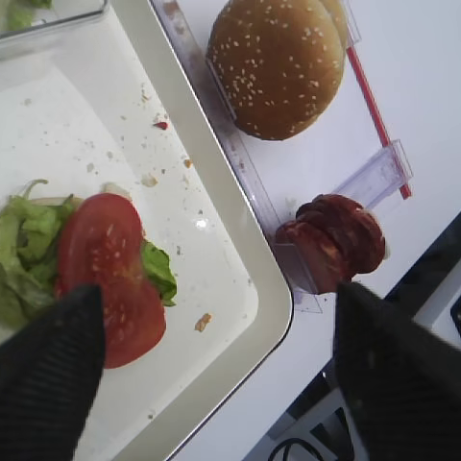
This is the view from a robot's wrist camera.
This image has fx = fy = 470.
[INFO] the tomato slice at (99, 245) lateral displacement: Left 5.5cm
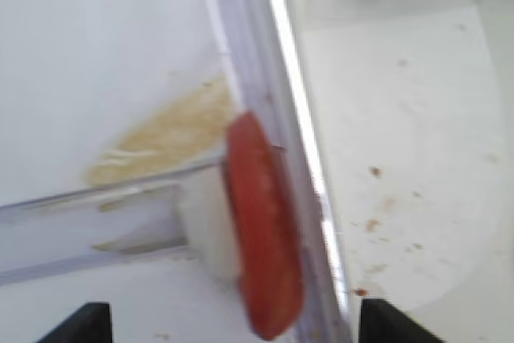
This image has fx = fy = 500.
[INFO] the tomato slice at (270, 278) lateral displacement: Right 1.3cm
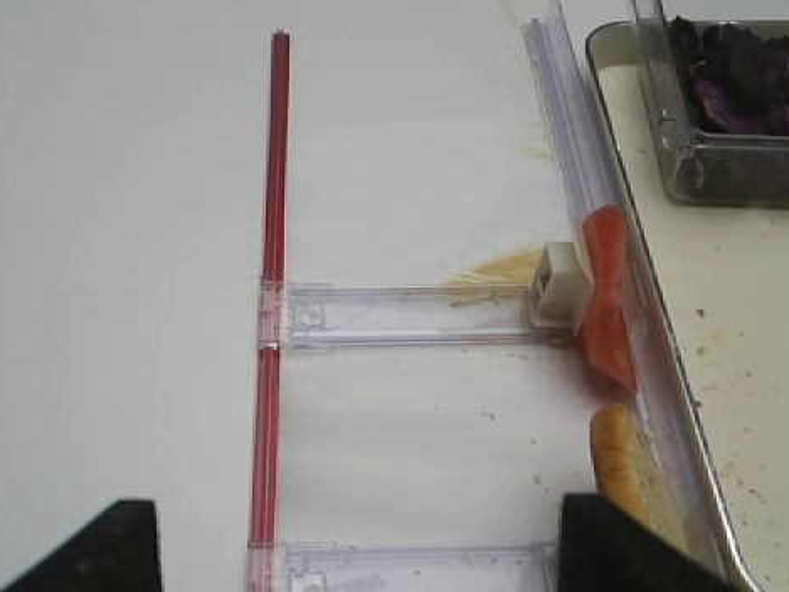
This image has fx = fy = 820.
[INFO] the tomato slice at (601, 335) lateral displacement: Right 10.8cm
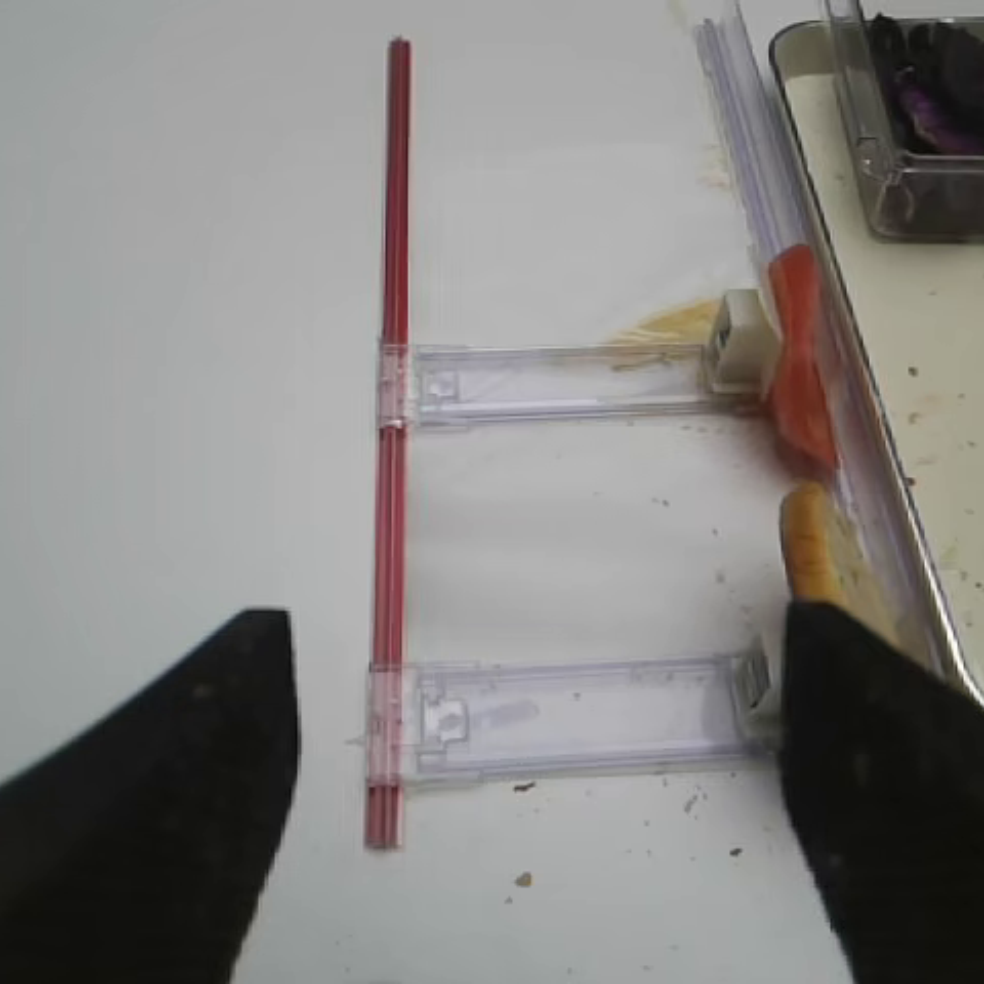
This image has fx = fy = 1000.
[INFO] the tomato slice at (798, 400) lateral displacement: Right 9.6cm
